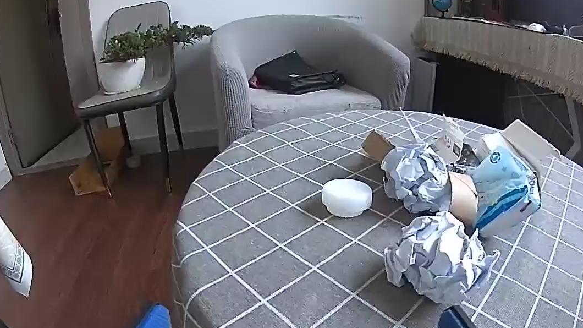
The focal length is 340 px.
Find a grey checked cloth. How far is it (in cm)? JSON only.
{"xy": [304, 287], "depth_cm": 19.6}
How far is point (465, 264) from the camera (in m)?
0.157
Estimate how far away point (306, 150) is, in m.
0.367
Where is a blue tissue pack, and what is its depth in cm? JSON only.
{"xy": [505, 188], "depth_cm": 22.2}
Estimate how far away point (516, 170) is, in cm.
23.0
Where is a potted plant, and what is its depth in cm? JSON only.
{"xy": [123, 67], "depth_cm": 116.7}
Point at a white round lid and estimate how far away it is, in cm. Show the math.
Position in the image: (347, 196)
Opposite edges: (321, 198), (373, 198)
Span in the image = 373 - 321 = 52 px
Real span: about 4.0 cm
Depth = focal length * real span / span in the image = 340 * 4.0 / 52 = 26.2 cm
